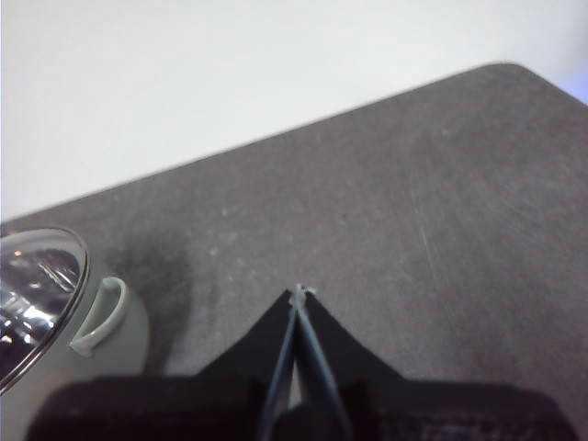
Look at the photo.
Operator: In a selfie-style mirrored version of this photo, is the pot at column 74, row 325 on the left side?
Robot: No
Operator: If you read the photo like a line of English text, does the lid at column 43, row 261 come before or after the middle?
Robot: Before
